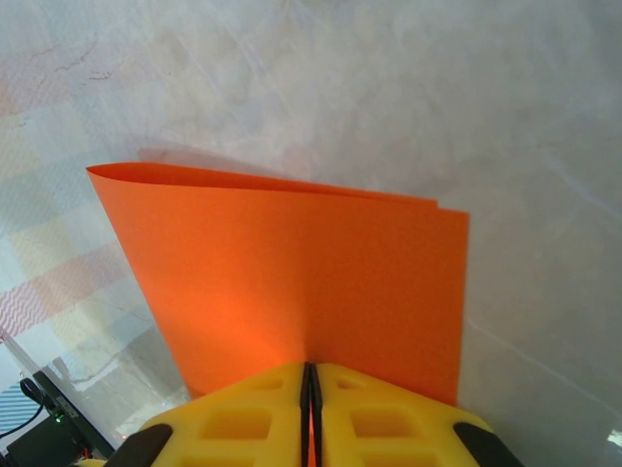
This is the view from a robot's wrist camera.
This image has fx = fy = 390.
Q: How far is the folded sheet at [289, 282] from me, looking through this camera (cm)? Just the number.
A: 8.0
Q: So how far away from us is the point at [423, 370] in this picture (cm)? Just the number.
A: 7.0
Q: Which one is more in the foreground, the point at [414, 275] or the point at [153, 187]?
A: point at [414, 275]
Q: Please report how much more distance separates the camera from the point at [27, 203] than from the point at [177, 30]. I need it in cm. Just the number.
A: 11.5
Q: Does the camera see the point at [38, 287] from a shorter distance than the point at [97, 319]? (Y/N)
A: N
Q: Compute the norm of the vector from the point at [423, 370] to the folded sheet at [289, 282]. I need it in cm. Just the number.
A: 3.0
